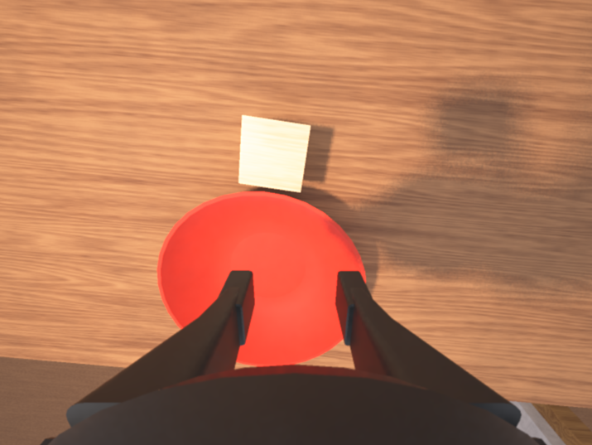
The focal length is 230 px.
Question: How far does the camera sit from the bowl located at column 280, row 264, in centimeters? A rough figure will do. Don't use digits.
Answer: twenty-four centimetres

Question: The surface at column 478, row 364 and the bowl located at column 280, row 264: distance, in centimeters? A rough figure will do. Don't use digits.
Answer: twenty-eight centimetres

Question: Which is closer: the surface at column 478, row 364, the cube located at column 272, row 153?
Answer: the cube located at column 272, row 153

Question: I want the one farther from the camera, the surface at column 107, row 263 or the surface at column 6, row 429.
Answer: the surface at column 6, row 429

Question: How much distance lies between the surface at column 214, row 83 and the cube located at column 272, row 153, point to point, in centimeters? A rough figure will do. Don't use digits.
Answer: nine centimetres

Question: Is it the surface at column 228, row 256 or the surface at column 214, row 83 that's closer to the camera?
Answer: the surface at column 214, row 83

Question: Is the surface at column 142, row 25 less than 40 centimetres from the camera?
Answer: yes

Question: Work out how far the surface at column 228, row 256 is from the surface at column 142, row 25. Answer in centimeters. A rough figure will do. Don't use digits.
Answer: twenty centimetres

